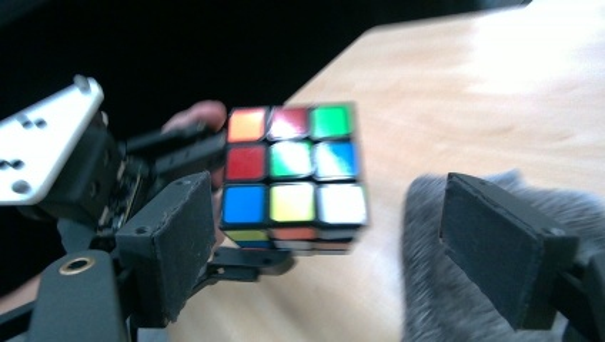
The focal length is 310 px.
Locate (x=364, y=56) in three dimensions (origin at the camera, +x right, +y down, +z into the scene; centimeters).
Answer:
(11.4, -20.8, 56.1)

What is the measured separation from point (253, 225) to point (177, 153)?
0.103 meters

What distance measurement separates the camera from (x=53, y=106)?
145 mm

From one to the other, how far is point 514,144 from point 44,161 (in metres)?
0.328

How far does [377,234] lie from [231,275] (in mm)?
156

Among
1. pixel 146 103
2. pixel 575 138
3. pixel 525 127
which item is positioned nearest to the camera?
pixel 575 138

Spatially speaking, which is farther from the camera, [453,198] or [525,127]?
[525,127]

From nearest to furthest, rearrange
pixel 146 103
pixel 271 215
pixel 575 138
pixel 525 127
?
pixel 271 215, pixel 575 138, pixel 525 127, pixel 146 103

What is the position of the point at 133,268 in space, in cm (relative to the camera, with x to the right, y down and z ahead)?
(-3.6, 2.1, 6.5)

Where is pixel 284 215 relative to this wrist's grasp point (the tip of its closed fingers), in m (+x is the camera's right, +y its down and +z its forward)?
(-0.015, 0.010, 0.000)

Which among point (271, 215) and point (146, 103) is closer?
point (271, 215)

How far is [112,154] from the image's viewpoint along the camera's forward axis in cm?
16.9

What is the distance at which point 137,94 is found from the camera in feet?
2.547

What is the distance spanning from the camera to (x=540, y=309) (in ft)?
0.215

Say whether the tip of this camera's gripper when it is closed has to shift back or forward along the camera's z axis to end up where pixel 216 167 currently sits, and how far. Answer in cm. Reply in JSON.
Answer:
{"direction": "forward", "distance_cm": 8.4}

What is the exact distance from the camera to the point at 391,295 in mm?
226

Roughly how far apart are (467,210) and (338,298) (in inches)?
7.30

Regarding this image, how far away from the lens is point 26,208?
14.0 centimetres

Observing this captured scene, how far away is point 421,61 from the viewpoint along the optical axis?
45.0 cm

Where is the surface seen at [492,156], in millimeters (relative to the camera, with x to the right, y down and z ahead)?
(169, -13, 272)

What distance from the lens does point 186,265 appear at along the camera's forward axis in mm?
78

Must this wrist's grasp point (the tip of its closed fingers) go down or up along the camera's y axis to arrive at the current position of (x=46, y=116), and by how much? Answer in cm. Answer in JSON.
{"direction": "up", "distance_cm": 3.2}

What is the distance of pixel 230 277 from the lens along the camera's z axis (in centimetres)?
15.4

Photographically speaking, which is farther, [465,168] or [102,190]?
[465,168]

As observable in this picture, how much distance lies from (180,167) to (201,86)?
0.740 metres

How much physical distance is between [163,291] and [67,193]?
0.112 meters

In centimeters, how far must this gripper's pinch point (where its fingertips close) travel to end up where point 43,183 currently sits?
11.7
